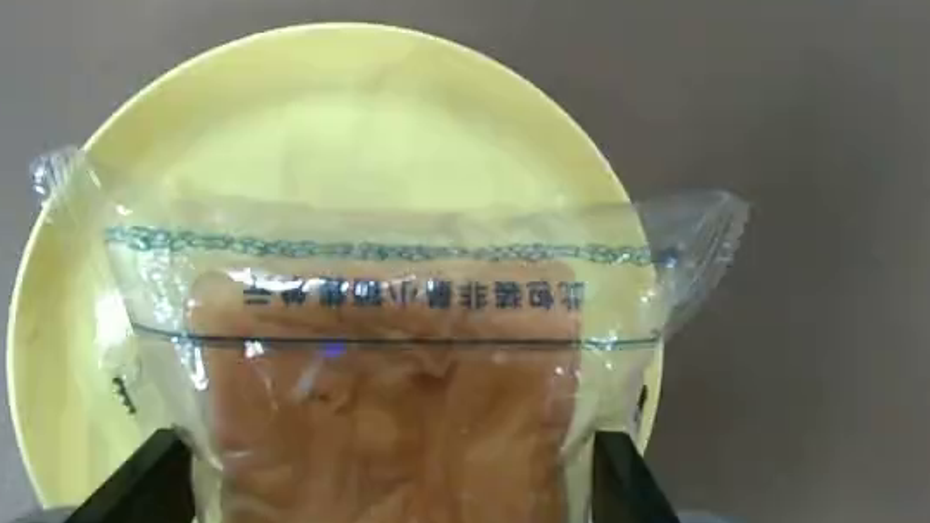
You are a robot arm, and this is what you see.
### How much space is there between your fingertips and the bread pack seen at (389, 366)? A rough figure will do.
32 mm.

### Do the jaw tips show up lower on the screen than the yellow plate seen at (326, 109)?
Yes.

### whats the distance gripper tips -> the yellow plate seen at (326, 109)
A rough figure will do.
101 mm.

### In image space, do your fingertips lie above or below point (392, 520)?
Above.

